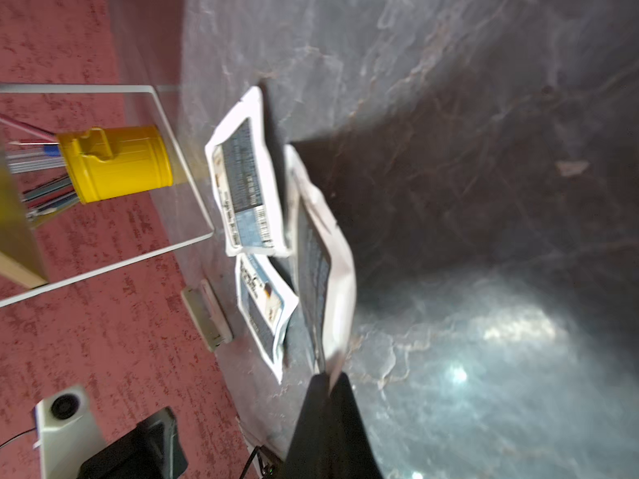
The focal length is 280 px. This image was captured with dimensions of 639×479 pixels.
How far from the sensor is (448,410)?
12.6 cm

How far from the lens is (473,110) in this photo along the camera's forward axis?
8.1 cm

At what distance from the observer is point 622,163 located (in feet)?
0.199

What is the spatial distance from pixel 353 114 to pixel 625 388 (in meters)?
0.121

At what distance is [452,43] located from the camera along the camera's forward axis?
0.080 m

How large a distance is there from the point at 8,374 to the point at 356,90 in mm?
817

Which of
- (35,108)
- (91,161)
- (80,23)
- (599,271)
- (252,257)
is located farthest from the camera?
(35,108)

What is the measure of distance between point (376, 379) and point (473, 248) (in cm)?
10.4

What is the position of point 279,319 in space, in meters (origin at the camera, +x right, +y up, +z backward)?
(-0.032, -0.060, -0.224)

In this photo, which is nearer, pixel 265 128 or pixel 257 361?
pixel 265 128

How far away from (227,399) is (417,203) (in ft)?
2.515

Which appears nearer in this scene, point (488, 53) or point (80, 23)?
point (488, 53)

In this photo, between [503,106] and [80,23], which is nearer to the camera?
[503,106]

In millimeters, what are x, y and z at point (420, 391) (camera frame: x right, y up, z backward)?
(51, -71, -137)

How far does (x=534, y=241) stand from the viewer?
7.9 centimetres

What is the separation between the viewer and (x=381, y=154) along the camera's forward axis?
11.3 centimetres

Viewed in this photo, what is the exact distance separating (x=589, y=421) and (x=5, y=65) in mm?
815

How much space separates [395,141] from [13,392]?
821mm

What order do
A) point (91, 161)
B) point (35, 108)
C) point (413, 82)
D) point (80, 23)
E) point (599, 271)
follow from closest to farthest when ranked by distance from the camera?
point (599, 271)
point (413, 82)
point (91, 161)
point (80, 23)
point (35, 108)

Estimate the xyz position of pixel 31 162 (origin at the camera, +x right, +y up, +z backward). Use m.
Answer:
(-0.416, 0.103, -0.405)

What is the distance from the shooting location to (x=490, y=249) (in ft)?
0.295

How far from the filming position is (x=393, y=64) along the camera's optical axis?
0.097m

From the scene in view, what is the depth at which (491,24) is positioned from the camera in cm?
7.1
